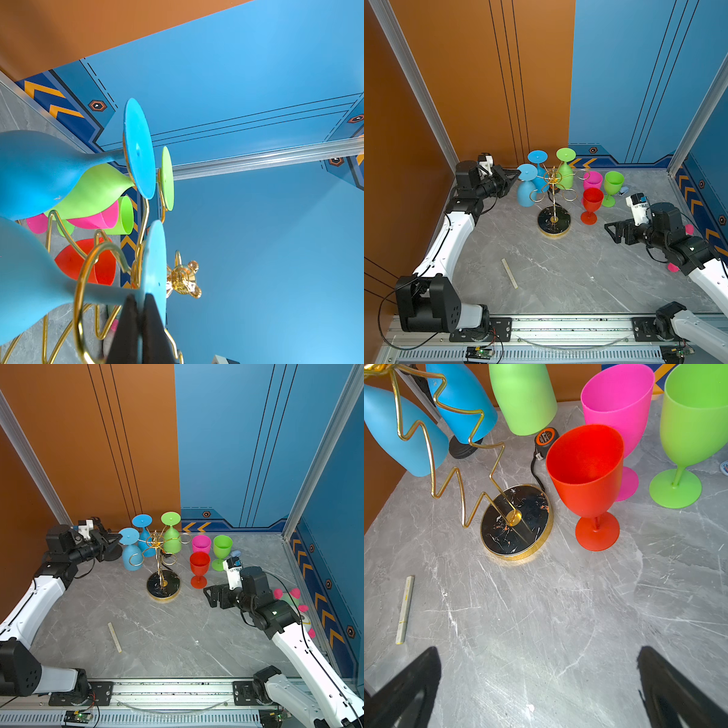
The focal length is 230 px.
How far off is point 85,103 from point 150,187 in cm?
43.9

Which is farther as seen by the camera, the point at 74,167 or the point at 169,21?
the point at 169,21

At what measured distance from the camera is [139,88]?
513mm

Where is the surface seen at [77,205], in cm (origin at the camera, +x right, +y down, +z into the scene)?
(-13.3, 2.7, 26.8)

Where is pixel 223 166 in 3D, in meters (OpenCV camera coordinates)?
(0.148, -0.057, 0.923)

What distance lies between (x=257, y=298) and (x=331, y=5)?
0.738 meters

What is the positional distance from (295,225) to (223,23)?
0.672 meters

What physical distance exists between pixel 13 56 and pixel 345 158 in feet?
3.361

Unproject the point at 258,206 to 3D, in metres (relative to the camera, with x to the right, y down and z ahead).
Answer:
(0.268, 0.081, 0.892)

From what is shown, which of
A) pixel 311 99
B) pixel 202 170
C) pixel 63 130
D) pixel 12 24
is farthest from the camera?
pixel 202 170

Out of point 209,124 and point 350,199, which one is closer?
point 209,124

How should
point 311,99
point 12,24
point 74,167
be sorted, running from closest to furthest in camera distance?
point 74,167 → point 12,24 → point 311,99

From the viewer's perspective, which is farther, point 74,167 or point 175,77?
point 175,77

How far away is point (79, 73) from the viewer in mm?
441

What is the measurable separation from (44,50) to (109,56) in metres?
0.120

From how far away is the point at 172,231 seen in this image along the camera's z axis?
910mm

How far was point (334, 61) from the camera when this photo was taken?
53.3 cm

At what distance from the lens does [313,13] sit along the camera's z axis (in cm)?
42.3

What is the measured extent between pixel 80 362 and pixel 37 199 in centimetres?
55.1

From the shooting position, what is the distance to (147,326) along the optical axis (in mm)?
74

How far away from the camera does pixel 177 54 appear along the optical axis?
0.450 metres

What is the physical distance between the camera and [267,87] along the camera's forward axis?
0.582m

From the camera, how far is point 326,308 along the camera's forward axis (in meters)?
0.777
